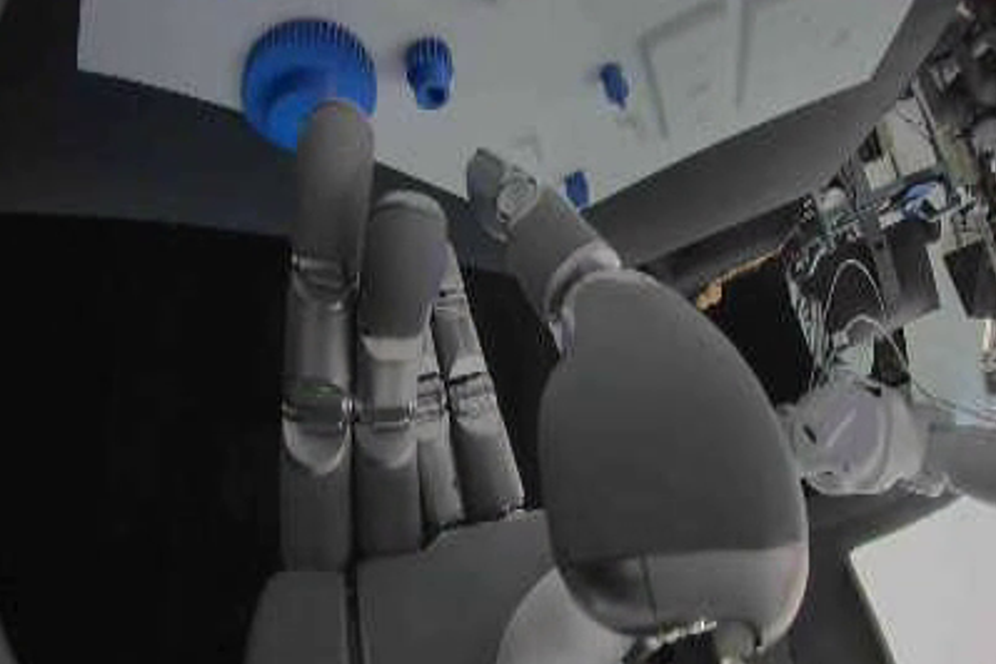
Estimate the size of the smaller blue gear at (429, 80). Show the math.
Physical size: about 2.6 cm
Endpoints: (429, 38), (429, 108)
Size in pixels = 108 - 38 = 70 px
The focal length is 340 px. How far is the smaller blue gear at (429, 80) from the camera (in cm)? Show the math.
Depth = focal length * physical size / size in pixels = 340 * 2.6 / 70 = 12.6 cm
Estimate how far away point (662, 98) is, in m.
0.193
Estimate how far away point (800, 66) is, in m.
0.173
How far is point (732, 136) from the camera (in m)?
0.262
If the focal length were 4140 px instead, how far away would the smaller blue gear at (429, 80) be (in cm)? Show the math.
Depth = focal length * physical size / size in pixels = 4140 * 2.6 / 70 = 153.8 cm
